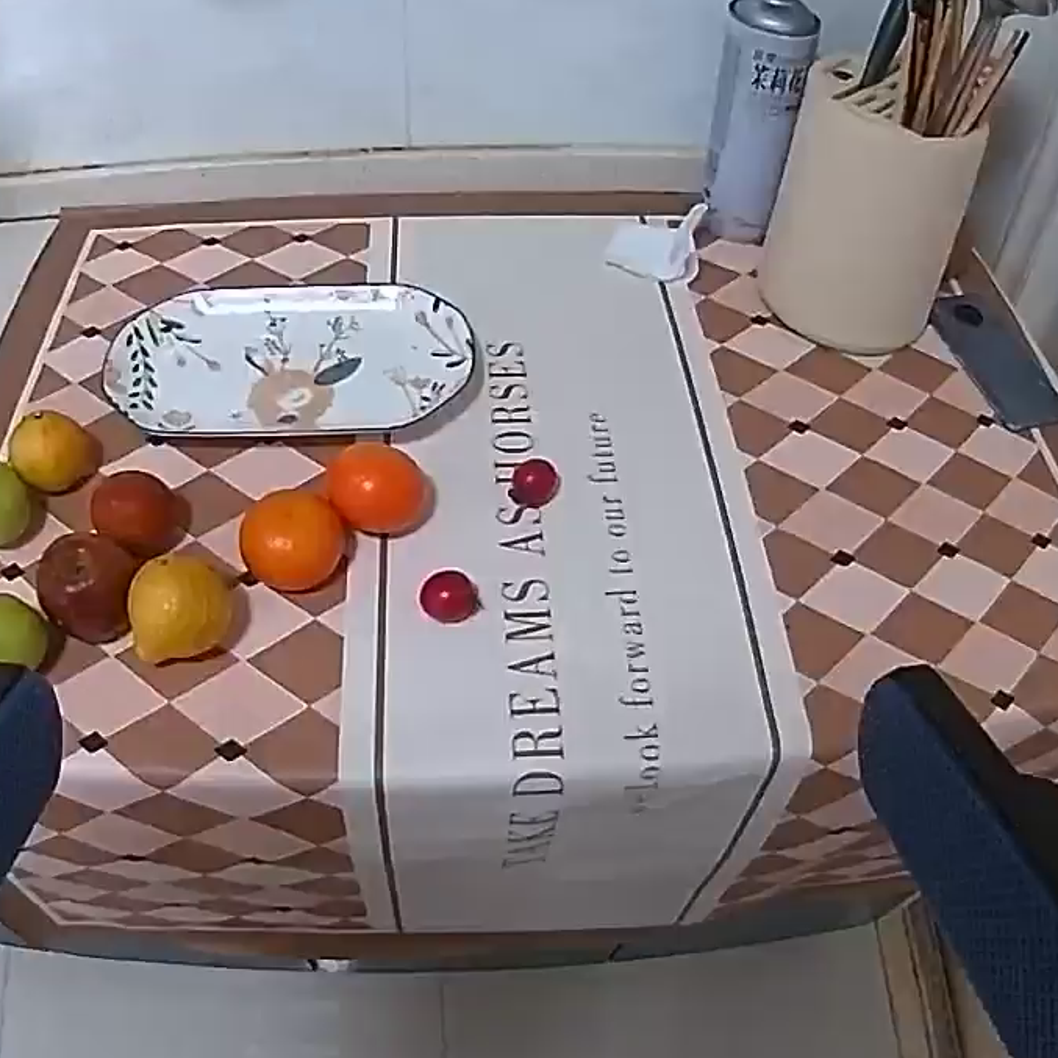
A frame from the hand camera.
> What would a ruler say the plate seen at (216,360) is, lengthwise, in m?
0.279m
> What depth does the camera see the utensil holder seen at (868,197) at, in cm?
64.3cm
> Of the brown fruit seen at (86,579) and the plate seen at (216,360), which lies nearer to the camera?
The brown fruit
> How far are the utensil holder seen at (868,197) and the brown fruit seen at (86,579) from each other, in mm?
580mm
